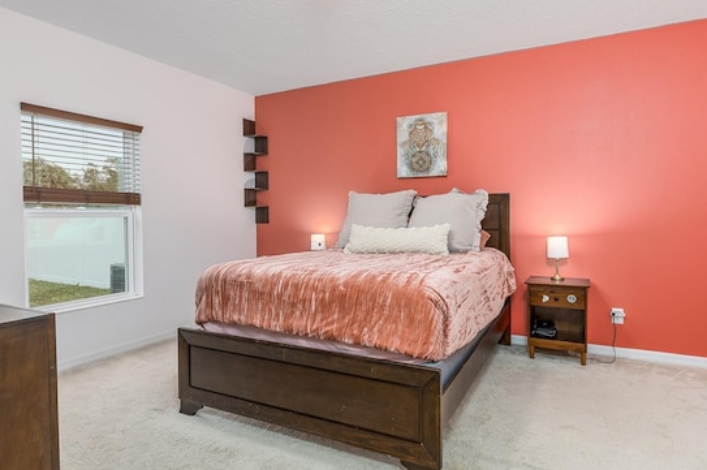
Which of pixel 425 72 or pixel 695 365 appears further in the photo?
pixel 425 72

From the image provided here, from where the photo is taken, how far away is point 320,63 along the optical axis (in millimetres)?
3729

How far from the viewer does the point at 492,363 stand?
3084mm

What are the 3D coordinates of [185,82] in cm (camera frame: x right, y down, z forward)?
(-157, -144, 398)

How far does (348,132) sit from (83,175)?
7.49 feet

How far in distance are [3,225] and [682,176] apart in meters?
4.63

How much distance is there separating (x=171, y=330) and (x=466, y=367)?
9.37 feet

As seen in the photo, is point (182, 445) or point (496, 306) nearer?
point (182, 445)

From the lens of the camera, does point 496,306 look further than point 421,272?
Yes

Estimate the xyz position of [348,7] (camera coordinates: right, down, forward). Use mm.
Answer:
(-31, -1472, 2670)

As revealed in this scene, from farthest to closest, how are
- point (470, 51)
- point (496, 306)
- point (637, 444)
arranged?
1. point (470, 51)
2. point (496, 306)
3. point (637, 444)

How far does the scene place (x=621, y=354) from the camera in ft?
10.4

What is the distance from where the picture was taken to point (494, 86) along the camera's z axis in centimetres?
350

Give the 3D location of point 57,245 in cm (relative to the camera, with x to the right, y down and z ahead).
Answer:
(-217, 7, 321)

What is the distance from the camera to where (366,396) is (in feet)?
6.10

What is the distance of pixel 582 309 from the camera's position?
2.96m

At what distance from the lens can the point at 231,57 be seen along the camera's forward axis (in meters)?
3.61

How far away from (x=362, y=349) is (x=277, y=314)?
0.48m

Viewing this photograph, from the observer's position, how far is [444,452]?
1.95 metres

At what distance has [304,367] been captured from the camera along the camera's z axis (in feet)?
6.60

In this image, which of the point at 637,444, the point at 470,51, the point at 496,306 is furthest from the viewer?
the point at 470,51

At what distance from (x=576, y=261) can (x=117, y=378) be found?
3450 millimetres

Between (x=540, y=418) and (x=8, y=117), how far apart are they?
12.3 ft
